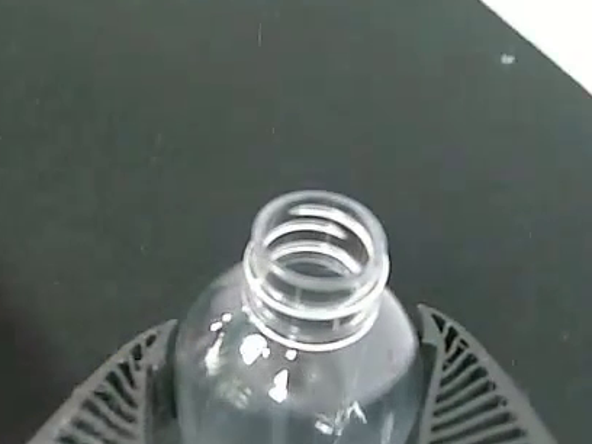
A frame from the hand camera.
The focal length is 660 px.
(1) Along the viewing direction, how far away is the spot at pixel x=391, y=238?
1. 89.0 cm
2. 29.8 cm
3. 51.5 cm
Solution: 2
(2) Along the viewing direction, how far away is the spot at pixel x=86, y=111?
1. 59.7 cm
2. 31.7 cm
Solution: 2
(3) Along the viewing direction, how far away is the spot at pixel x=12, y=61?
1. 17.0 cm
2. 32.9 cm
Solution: 2
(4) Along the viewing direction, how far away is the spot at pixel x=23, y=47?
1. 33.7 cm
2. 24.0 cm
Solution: 1
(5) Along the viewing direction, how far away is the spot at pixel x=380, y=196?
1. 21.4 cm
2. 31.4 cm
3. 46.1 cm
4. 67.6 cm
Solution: 2
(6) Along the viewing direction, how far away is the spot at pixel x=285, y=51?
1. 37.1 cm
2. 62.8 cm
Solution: 1
